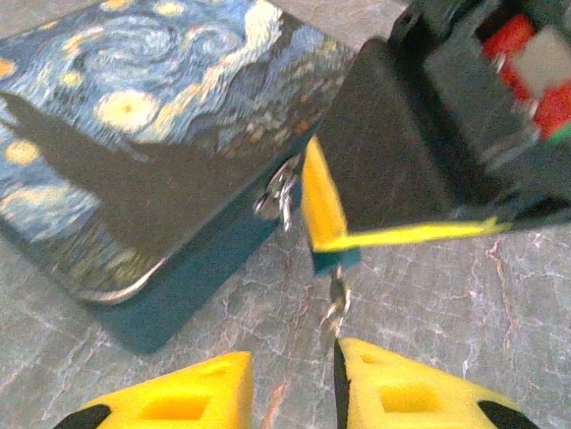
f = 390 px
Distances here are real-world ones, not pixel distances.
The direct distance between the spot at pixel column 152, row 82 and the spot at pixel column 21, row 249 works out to 8.6 centimeters.
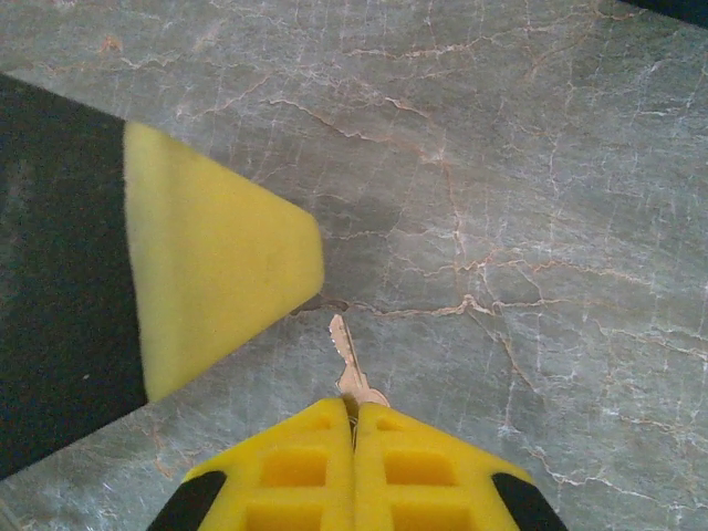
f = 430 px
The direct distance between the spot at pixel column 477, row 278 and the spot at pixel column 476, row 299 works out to 0.9 centimeters.
